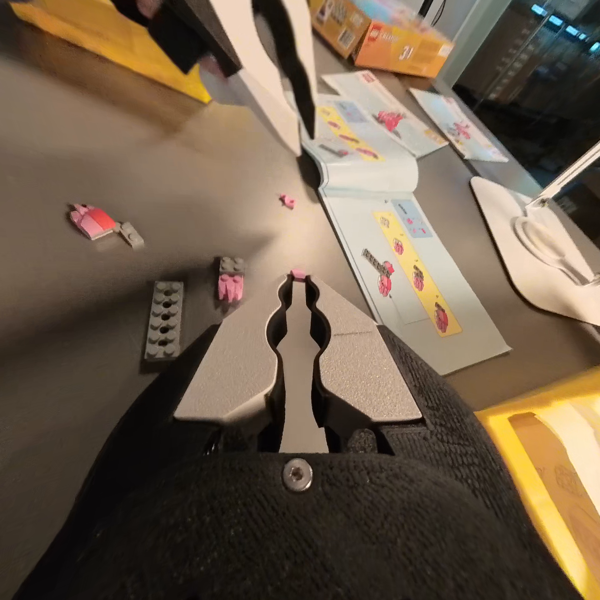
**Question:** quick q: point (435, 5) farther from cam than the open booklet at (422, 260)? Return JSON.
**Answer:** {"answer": true}

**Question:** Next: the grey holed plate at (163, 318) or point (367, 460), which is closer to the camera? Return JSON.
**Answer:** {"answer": "point (367, 460)"}

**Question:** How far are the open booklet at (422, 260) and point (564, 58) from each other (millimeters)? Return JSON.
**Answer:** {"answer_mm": 4380}

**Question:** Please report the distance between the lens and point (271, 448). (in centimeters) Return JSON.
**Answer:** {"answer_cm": 13.7}

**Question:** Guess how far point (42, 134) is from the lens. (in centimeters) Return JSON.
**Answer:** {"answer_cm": 18.9}

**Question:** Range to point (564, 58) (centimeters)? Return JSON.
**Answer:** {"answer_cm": 265.5}

